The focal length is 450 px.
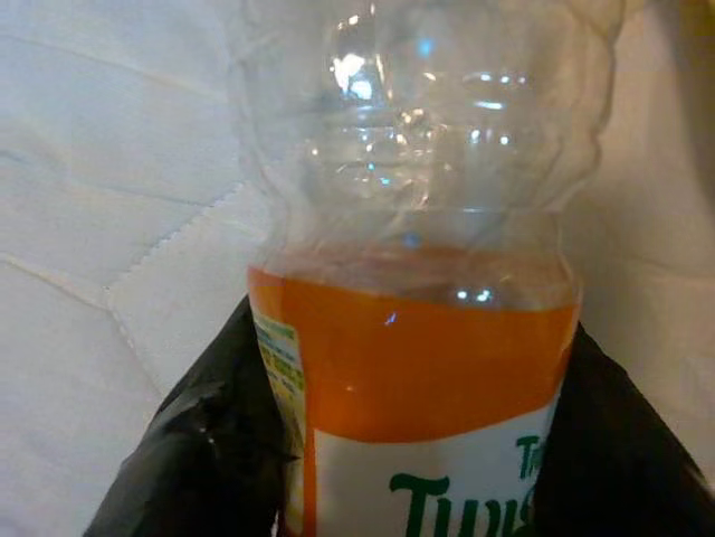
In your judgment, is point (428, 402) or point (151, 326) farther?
point (151, 326)

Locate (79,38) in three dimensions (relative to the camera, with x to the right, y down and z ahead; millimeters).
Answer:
(-64, -52, 102)

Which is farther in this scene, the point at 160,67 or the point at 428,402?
the point at 160,67

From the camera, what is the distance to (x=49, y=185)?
0.354ft

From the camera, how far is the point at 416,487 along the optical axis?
0.199 ft

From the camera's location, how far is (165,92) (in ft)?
0.338

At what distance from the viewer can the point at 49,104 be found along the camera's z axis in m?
0.105

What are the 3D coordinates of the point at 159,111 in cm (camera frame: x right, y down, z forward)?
(-4.6, -3.5, 10.4)

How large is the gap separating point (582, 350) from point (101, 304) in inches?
4.18

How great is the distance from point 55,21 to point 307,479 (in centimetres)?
11.3

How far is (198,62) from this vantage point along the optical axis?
3.98 inches

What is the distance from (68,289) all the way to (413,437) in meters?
0.095

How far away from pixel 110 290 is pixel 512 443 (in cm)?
9.6

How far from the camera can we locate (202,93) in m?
0.103

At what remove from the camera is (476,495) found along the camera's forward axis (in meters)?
0.060

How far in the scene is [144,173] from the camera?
10.5 cm
